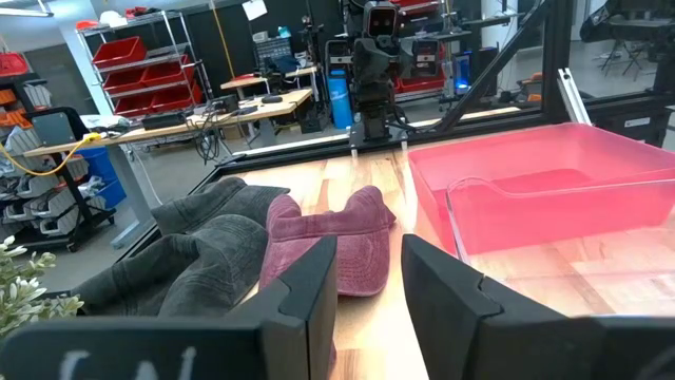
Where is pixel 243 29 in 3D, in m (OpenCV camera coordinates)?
(-1.249, -2.109, 4.355)

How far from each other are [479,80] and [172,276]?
0.668m

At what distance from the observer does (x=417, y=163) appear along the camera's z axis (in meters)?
0.509

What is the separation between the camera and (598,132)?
454 mm

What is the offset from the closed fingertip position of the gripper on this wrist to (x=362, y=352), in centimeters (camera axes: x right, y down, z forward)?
(0.8, 11.4, 17.7)

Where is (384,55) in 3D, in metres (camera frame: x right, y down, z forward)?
(0.067, -0.211, 0.520)

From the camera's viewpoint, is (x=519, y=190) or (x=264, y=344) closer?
(x=264, y=344)

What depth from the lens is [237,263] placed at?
399 mm

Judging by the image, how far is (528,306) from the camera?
0.061 meters

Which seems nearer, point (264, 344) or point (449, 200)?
point (264, 344)

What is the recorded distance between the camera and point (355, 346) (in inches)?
11.49

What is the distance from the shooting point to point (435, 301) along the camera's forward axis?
78 mm

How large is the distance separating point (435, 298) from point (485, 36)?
4.793 m

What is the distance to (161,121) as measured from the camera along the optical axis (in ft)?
7.475

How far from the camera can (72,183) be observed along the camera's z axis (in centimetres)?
288.1

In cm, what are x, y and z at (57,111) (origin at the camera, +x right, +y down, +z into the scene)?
(-198.9, -57.7, 237.4)

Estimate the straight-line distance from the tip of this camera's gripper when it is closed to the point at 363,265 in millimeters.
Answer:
232

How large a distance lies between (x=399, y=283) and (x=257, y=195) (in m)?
0.293

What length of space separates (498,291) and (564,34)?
0.762 meters

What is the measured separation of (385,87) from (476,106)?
280 millimetres

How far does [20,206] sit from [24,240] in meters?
0.293

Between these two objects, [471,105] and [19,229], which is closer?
[471,105]

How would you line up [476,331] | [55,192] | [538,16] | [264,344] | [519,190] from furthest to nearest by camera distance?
[55,192]
[538,16]
[519,190]
[476,331]
[264,344]

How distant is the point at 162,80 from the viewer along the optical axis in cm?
441.0

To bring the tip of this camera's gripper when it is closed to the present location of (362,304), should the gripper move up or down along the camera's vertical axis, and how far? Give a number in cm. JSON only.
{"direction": "down", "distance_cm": 9.1}

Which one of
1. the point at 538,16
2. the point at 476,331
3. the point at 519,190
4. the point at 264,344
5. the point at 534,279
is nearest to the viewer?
the point at 264,344

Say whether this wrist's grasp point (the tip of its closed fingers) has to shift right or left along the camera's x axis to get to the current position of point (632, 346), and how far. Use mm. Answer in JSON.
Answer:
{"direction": "right", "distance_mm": 19}
